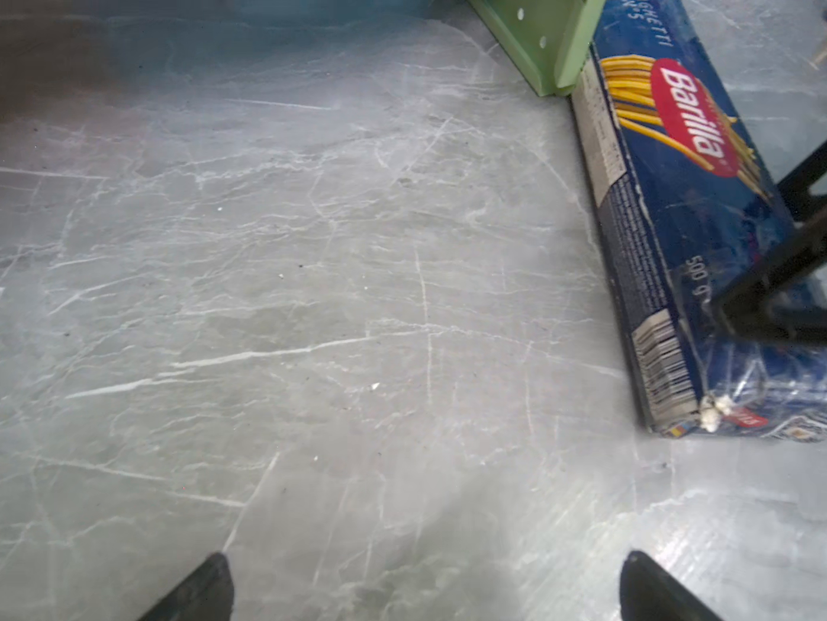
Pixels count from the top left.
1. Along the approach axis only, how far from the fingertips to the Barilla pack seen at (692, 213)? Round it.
0.11 metres
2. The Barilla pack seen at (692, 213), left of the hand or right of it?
Right
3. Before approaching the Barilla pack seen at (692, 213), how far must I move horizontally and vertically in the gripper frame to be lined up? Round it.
Right by 0.11 metres, then up by 0.06 metres
